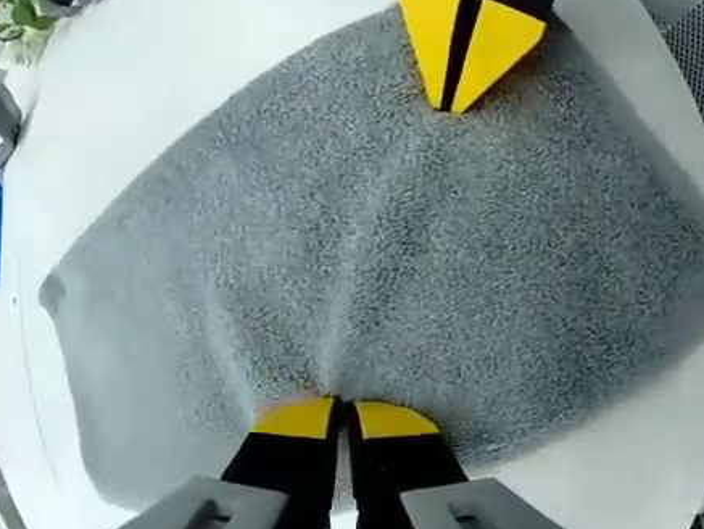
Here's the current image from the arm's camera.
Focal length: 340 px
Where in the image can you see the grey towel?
[385, 255]
